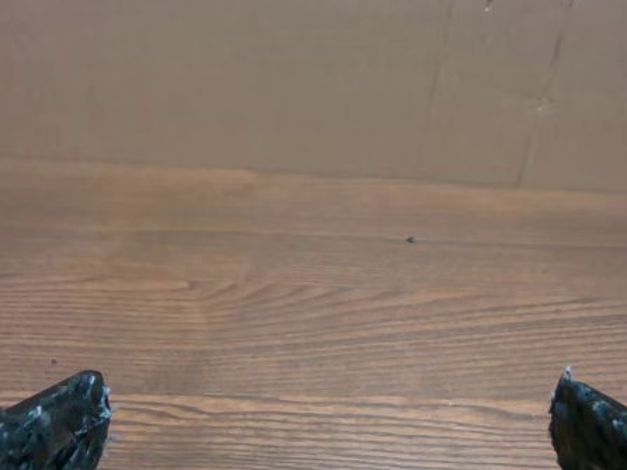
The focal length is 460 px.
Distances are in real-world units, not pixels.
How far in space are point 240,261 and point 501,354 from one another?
241mm

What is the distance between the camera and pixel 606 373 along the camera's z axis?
0.329 metres

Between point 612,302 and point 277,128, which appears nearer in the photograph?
point 612,302

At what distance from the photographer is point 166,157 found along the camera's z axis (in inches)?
24.34

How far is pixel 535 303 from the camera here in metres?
0.400

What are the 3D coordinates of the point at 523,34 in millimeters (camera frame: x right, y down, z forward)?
(256, -244, 539)

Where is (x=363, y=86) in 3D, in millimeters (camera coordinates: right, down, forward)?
(64, -187, 571)

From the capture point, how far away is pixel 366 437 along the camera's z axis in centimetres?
27.7

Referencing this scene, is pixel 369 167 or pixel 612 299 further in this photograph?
pixel 369 167

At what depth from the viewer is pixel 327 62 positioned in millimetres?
558

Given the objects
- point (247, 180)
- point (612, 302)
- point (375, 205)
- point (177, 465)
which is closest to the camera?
point (177, 465)

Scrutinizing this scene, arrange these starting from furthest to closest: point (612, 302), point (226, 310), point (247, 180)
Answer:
point (247, 180) → point (612, 302) → point (226, 310)

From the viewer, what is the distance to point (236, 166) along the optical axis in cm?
62.3

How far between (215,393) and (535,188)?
52.7 cm

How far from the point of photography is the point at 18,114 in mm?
593

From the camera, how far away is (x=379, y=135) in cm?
60.1

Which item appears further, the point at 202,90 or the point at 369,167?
the point at 369,167

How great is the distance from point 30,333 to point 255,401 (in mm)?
177

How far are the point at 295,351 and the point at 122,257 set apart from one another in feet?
0.646

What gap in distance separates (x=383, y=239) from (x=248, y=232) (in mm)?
142

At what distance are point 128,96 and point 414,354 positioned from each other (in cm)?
47.0

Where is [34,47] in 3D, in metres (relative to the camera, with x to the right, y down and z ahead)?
(-0.329, -0.222, 0.554)

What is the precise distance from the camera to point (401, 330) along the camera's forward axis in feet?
1.187
